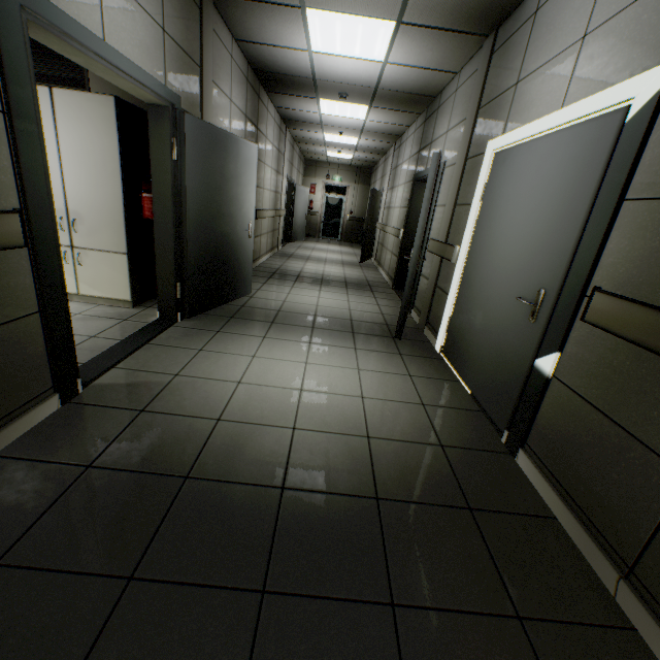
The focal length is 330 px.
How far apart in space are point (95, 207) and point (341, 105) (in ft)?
16.6

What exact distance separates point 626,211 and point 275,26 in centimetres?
425

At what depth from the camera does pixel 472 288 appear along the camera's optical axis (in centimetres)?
315

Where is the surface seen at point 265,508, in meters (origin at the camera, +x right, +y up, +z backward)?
(-0.31, -0.87, -1.60)

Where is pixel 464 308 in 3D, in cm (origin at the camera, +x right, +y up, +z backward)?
(134, 21, -328)

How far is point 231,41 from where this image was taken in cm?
425

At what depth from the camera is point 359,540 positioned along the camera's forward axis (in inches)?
59.2

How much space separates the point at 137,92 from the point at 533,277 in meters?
3.33

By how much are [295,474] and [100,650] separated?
97cm

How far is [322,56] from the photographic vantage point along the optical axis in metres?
4.44

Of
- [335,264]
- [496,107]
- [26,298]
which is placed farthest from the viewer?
[335,264]

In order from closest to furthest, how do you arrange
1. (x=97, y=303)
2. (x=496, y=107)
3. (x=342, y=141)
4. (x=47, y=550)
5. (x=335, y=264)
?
(x=47, y=550) → (x=496, y=107) → (x=97, y=303) → (x=335, y=264) → (x=342, y=141)

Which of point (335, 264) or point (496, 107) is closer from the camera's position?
point (496, 107)

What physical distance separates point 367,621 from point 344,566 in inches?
8.1

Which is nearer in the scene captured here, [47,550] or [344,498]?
[47,550]

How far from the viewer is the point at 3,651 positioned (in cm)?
101

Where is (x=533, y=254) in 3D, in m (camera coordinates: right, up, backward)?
(1.41, 0.52, -2.28)

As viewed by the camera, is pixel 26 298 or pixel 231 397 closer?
pixel 26 298

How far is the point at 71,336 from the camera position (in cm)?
214

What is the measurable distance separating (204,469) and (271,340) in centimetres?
186

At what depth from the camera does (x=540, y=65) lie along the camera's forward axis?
2500 millimetres

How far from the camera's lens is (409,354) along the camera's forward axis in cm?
367

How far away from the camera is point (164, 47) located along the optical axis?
9.11 ft
